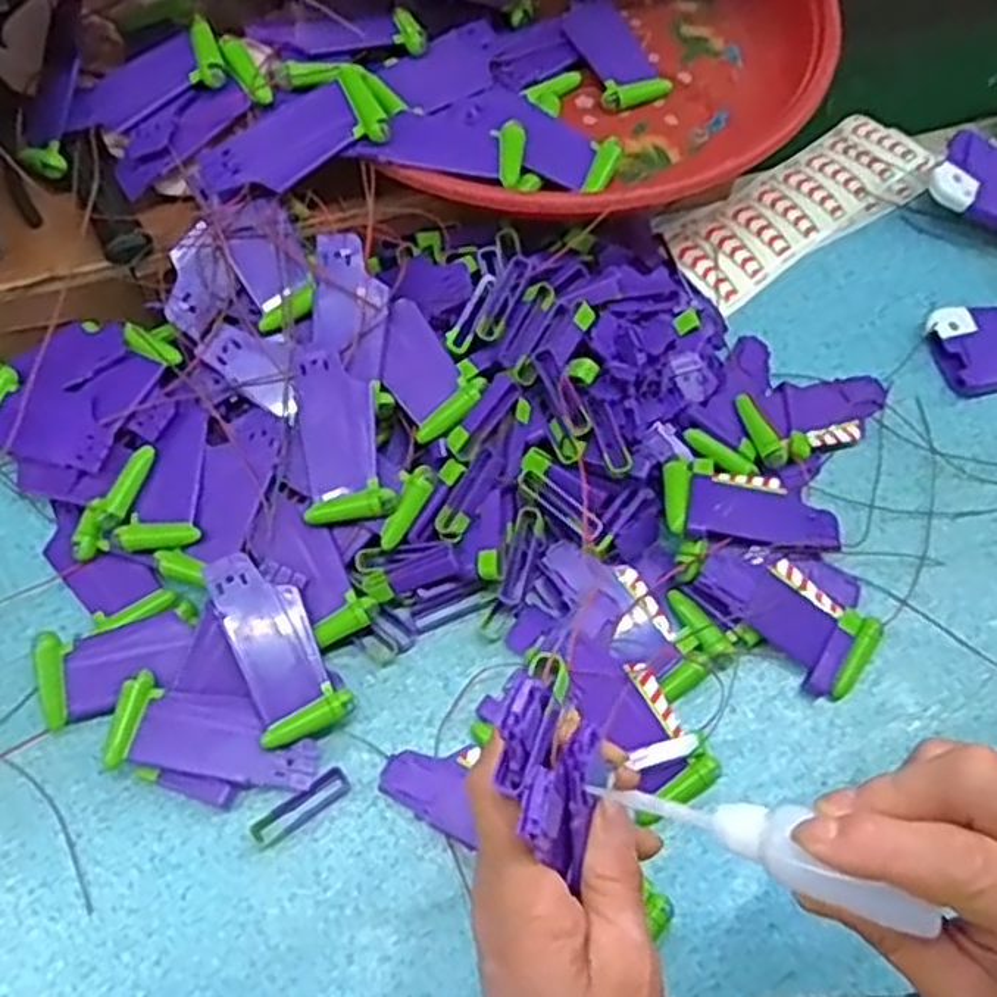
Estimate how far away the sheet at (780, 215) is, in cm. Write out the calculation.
Opposite edges: (686, 278), (910, 137)
True size ≈ 16.3 cm
Apparent size = √((910 - 686)² + (278 - 137)²) = 265 px
Focal length ≈ 940 px
Distance from the camera = focal length · true size / apparent size = 940 · 16.3 / 265 = 57.8 cm
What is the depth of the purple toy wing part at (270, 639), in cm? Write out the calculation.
Opposite edges: (241, 552), (308, 736)
True size ≈ 8.9 cm
Apparent size = √((308 - 241)² + (736 - 552)²) = 196 px
Distance from the camera = focal length · true size / apparent size = 940 · 8.9 / 196 = 42.7 cm
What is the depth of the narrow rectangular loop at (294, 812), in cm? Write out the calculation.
Opposite edges: (254, 840), (346, 776)
True size ≈ 4.9 cm
Apparent size = √((346 - 254)² + (840 - 776)²) = 112 px
Distance from the camera = focal length · true size / apparent size = 940 · 4.9 / 112 = 41.1 cm
